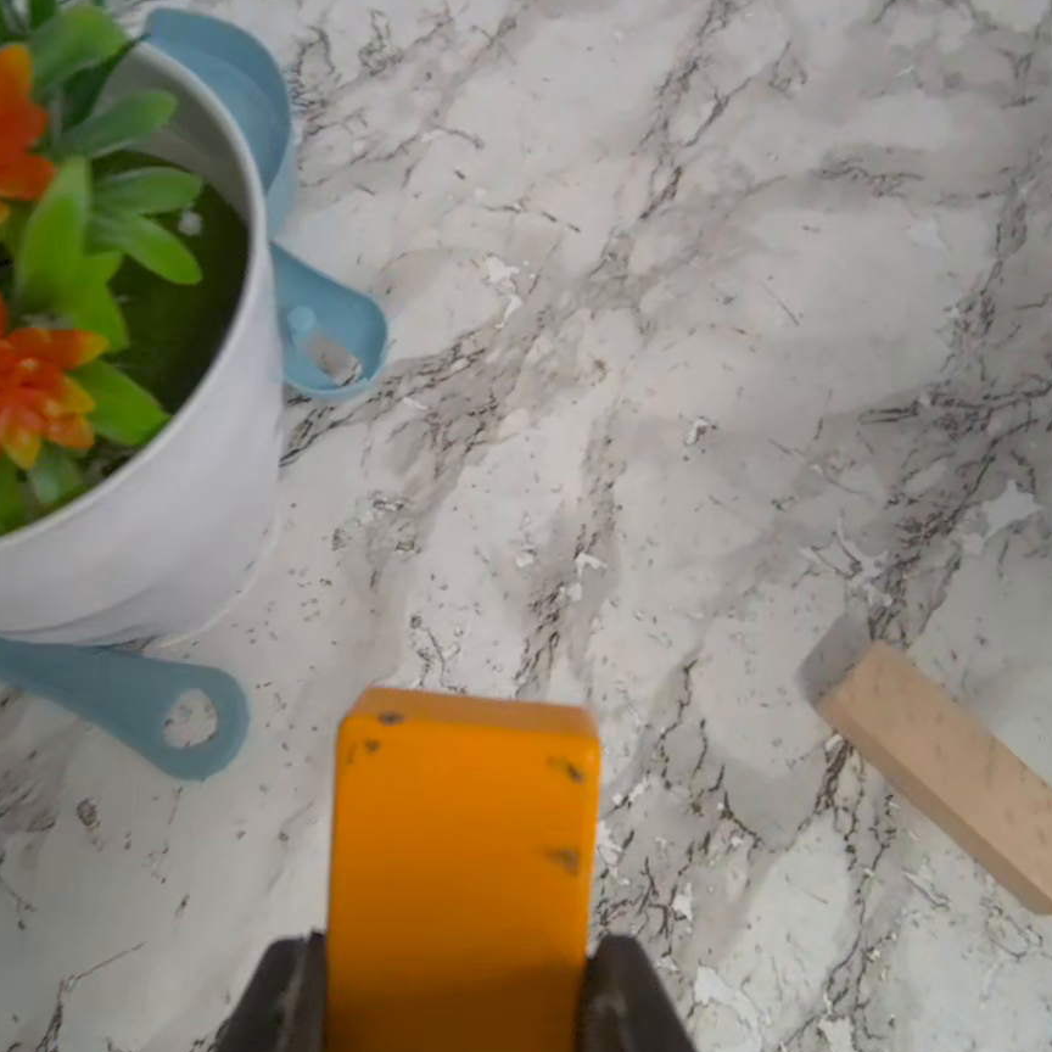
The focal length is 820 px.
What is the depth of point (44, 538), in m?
0.145
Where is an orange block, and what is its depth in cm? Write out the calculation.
Pixel: (468, 784)
Edges: (326, 954), (583, 970)
Apparent size = √((583 − 326)² + (970 − 954)²) = 257 px
Real size ≈ 2.5 cm
Depth = focal length × real size / apparent size = 820 × 2.5 / 257 = 8.0 cm
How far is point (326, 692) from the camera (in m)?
0.249
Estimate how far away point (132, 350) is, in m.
0.159
